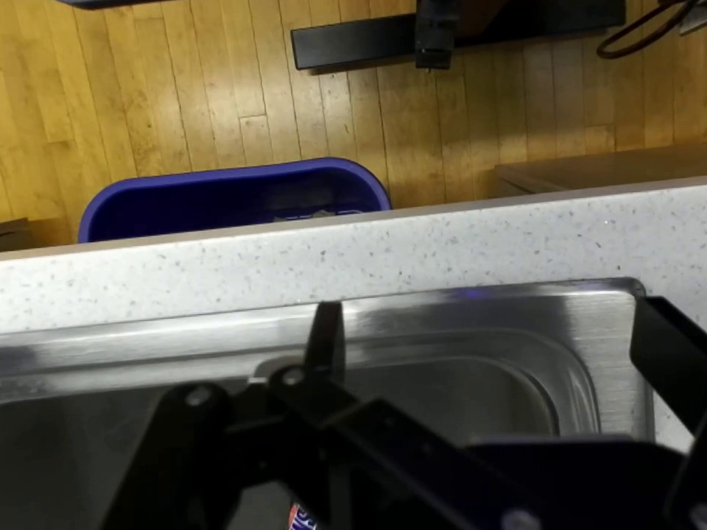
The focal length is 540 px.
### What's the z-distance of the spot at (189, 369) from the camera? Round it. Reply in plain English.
Depth: 30 centimetres.

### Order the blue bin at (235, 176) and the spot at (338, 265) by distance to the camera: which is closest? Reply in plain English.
the spot at (338, 265)

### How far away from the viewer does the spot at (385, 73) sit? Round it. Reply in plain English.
Approximately 107 centimetres.

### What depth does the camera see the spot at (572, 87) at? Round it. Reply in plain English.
Approximately 104 centimetres.

